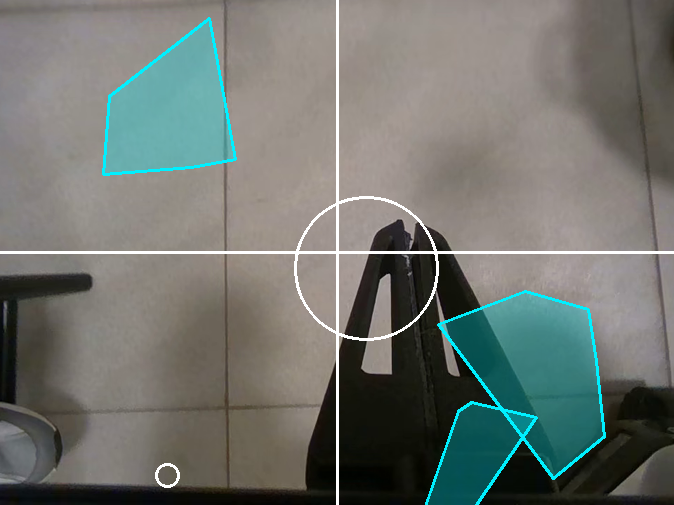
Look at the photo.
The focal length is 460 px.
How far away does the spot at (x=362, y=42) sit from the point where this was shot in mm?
Approx. 645 mm

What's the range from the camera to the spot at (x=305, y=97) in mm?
Approx. 646 mm

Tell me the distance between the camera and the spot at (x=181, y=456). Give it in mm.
Approx. 622 mm

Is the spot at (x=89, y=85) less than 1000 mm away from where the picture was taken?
Yes

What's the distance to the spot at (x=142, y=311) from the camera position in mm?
Approx. 643 mm

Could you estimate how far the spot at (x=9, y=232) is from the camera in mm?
Approx. 671 mm

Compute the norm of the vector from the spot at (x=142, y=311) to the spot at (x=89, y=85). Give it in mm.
Approx. 332 mm

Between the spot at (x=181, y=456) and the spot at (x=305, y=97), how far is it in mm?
Approx. 519 mm

